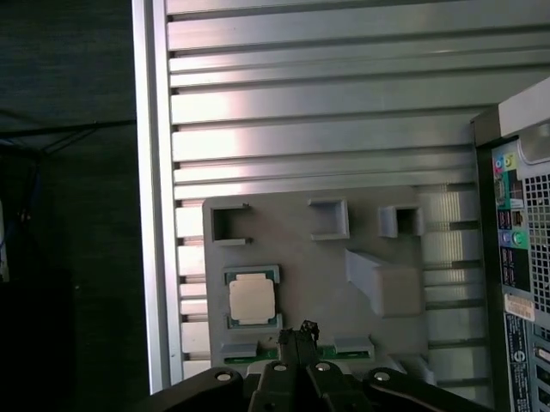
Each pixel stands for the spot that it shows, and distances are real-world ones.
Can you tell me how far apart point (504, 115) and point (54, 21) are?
1.543m

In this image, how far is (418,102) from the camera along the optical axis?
0.348 meters

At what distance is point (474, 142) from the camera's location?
0.330 metres

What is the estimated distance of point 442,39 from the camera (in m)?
0.348

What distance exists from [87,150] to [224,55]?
106.9cm

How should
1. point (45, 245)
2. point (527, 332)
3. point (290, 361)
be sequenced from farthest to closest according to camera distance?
point (45, 245) > point (527, 332) > point (290, 361)

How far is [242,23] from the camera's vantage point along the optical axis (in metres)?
0.358

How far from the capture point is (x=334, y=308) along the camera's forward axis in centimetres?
34.1

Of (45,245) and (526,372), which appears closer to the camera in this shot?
(526,372)

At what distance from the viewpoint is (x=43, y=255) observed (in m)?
1.216

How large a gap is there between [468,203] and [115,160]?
117.5 centimetres

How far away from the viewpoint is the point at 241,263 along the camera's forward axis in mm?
345

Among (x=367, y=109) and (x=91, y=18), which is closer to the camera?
(x=367, y=109)

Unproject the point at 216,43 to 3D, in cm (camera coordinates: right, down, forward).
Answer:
(-6.0, -17.8, 35.9)

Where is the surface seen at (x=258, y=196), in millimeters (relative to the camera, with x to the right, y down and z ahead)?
(-16, -15, 348)

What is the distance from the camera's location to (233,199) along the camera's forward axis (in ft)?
1.152

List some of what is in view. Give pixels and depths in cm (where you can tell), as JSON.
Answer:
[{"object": "thin green strip", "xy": [271, 353]}, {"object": "fixture plate", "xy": [292, 248], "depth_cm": 34.4}, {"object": "CPU", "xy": [252, 300], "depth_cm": 32.8}]

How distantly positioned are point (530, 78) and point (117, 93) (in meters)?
1.255
